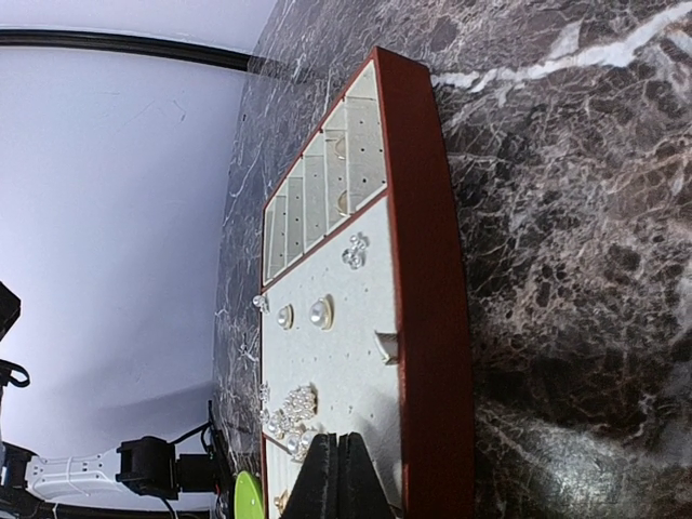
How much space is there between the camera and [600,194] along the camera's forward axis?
6.6 cm

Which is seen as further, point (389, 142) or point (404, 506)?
point (389, 142)

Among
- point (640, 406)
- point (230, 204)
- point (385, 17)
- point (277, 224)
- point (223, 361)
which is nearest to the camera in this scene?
point (640, 406)

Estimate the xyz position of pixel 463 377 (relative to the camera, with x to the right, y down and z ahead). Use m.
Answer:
(0.035, 0.032, 0.094)

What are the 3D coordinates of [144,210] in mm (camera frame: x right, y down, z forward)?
(-369, -97, 646)

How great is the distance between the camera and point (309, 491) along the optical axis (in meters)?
0.07

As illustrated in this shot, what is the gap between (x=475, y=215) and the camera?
0.10 meters

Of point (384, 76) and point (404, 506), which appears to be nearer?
point (404, 506)

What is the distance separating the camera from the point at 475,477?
0.09 metres

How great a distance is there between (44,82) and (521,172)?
87.9 centimetres

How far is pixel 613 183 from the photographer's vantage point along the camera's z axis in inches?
2.48

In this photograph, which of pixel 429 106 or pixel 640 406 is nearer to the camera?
pixel 640 406

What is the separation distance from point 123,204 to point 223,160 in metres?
0.22

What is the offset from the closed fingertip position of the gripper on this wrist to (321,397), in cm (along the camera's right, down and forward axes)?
(-0.6, -0.1, 3.7)

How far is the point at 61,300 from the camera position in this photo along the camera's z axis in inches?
22.50

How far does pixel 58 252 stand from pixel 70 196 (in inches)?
4.36

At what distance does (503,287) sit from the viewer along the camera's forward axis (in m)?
0.09

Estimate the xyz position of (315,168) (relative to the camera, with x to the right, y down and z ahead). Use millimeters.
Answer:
(-10, -43, 170)

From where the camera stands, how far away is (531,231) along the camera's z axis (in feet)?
0.28

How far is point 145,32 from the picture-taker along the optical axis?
600mm

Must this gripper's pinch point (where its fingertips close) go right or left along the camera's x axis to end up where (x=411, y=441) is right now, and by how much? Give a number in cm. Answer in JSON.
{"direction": "right", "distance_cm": 1.8}

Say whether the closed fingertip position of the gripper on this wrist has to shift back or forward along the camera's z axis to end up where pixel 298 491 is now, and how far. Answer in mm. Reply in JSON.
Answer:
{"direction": "back", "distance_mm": 28}

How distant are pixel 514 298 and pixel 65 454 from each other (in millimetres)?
853

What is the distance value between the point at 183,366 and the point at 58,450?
34.7cm

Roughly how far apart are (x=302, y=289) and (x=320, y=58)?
0.604 ft

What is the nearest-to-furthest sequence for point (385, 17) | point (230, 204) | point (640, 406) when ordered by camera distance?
point (640, 406) < point (385, 17) < point (230, 204)

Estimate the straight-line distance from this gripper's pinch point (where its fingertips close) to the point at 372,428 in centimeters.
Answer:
1.1
